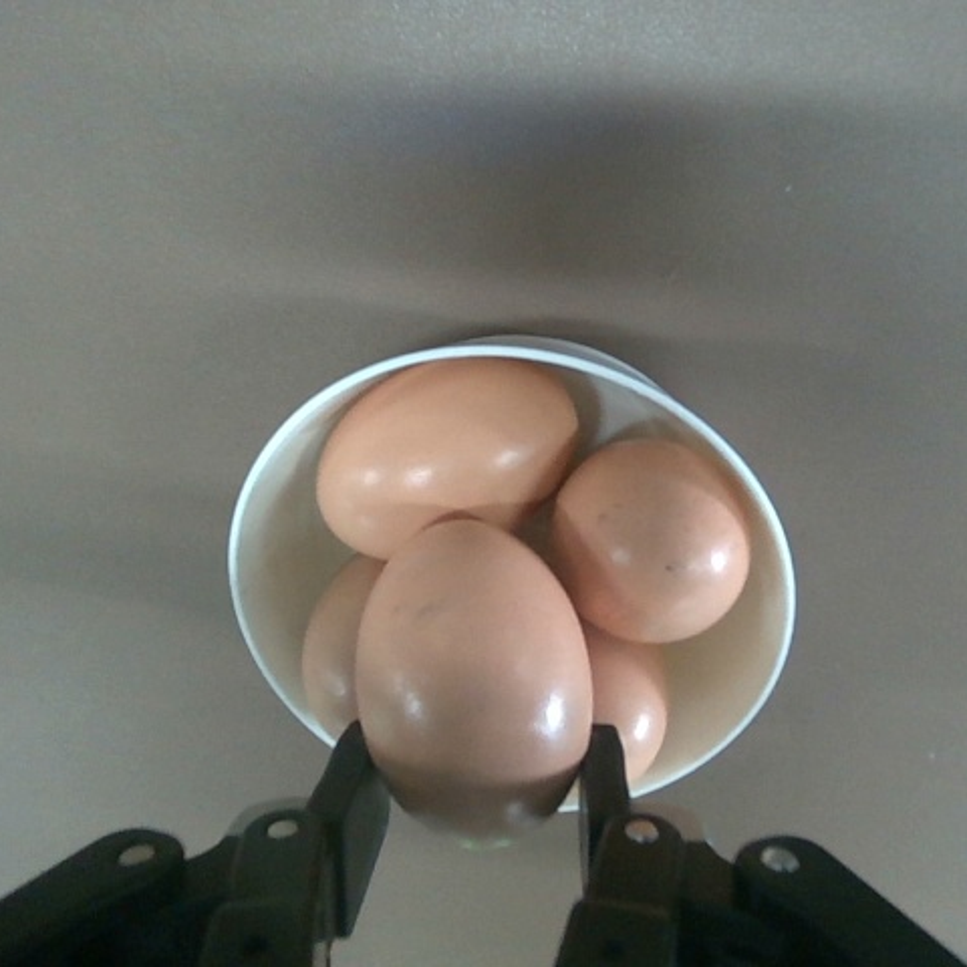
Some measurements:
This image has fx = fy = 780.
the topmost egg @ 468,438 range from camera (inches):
6.1
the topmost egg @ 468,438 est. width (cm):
3.1
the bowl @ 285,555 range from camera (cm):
17.7
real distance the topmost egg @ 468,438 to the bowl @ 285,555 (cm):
5.5
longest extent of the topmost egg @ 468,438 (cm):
5.5
